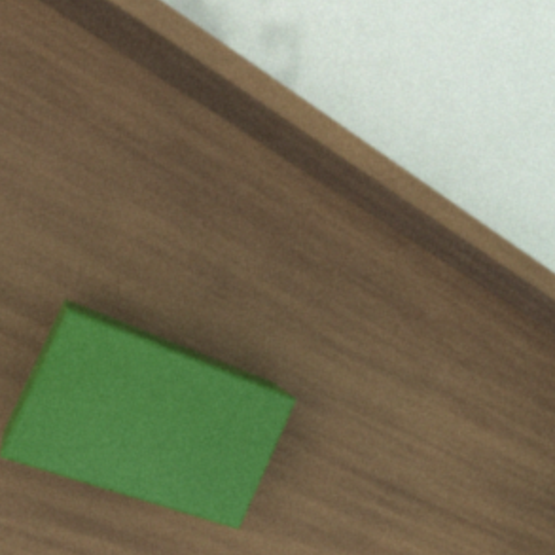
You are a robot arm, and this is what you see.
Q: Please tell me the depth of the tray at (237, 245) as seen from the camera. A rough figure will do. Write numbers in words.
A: seven inches
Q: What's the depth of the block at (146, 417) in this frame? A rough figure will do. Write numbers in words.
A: six inches
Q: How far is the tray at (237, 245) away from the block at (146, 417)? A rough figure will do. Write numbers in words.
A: two inches
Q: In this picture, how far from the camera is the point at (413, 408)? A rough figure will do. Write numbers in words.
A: seven inches
